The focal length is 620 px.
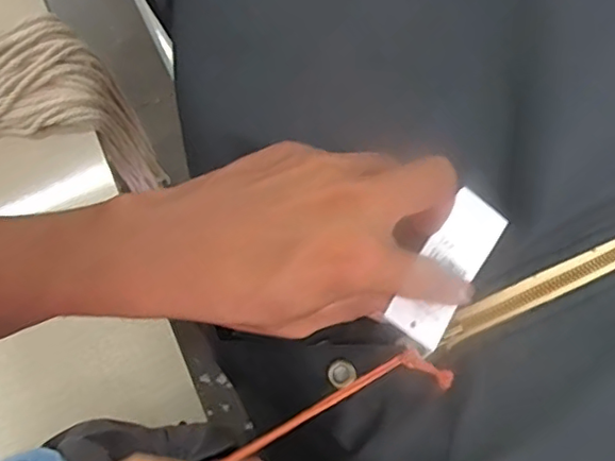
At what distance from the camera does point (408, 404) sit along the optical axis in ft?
1.01

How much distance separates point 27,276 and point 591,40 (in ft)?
1.04

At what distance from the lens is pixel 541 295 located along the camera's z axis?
32.2 cm

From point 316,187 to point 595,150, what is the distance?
17.4 centimetres

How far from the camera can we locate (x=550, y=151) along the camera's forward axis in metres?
0.34

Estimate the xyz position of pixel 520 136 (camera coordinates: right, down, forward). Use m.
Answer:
(0.117, -0.052, 0.339)

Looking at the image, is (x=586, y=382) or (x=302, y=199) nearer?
(x=302, y=199)

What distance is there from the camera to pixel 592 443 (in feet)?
0.96

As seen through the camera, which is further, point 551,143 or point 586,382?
point 551,143

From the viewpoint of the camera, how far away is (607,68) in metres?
0.34

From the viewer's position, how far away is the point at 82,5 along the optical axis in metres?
1.45

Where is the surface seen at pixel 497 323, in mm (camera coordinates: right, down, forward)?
(98, 48, 318)

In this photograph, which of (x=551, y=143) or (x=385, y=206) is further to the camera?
(x=551, y=143)

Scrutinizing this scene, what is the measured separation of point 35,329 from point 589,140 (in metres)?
0.54

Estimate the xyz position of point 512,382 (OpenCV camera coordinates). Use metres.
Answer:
(0.101, 0.075, 0.305)

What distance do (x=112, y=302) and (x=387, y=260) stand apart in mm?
116

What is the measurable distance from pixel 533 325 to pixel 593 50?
15.9 cm

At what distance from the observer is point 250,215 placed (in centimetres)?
24.9

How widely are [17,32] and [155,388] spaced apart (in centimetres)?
43.5

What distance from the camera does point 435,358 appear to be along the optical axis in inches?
12.26

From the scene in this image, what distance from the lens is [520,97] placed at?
1.125 feet

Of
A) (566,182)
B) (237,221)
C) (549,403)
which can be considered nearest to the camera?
(237,221)

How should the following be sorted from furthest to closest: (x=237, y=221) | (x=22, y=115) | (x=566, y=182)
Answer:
1. (x=22, y=115)
2. (x=566, y=182)
3. (x=237, y=221)
